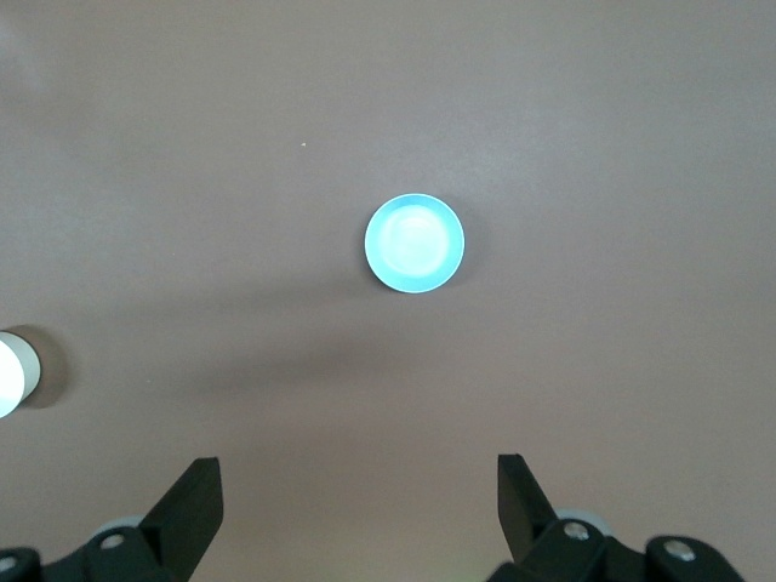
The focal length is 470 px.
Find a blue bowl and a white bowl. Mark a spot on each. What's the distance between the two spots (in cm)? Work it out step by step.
Blue bowl: pixel (415, 244), depth ≈ 60.1 cm
White bowl: pixel (16, 374), depth ≈ 59.0 cm
Difference in the image plane ≈ 53.3 cm
Depth difference = 60.1 − 59.0 = 1.1 cm
Distance = √(difference in the image plane² + depth difference²) = √(53.3² + 1.1²) = 53.3 cm
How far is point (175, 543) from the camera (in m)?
0.12
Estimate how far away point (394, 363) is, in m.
0.63
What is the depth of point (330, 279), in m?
0.62
